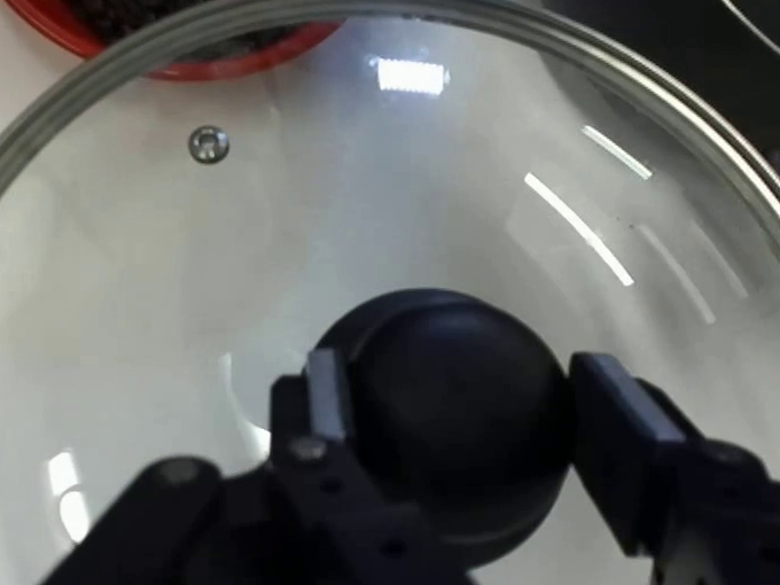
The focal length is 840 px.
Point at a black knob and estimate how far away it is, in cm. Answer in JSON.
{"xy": [461, 394], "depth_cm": 15.8}
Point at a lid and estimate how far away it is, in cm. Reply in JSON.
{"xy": [470, 156], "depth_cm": 23.5}
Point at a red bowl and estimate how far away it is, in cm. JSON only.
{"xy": [38, 4], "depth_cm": 28.8}
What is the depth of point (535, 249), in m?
0.231
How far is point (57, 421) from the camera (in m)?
0.209
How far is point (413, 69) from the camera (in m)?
0.240
